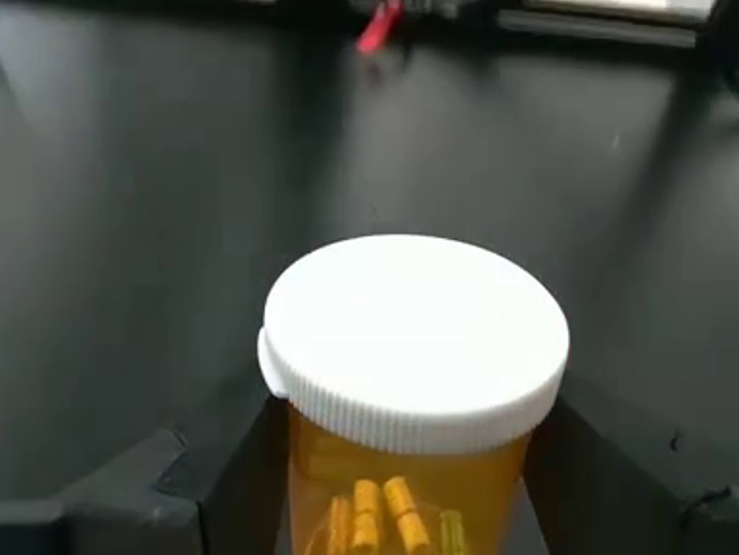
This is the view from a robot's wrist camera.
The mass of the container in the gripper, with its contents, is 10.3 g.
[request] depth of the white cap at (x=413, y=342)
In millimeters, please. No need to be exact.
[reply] 86 millimeters
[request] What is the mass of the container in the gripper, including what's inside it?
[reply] 10.3 g
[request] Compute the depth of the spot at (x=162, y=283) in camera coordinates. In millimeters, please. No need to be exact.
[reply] 323 millimeters
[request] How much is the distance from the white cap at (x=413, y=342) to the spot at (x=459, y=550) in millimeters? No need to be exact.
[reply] 32 millimeters
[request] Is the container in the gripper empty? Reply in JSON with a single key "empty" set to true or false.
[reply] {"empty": false}
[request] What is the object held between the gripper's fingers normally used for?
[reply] Holding pills or medicine
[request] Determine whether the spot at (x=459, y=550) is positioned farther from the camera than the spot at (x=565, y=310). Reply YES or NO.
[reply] NO
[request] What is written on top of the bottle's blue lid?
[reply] The lid is white, with no visible writing.
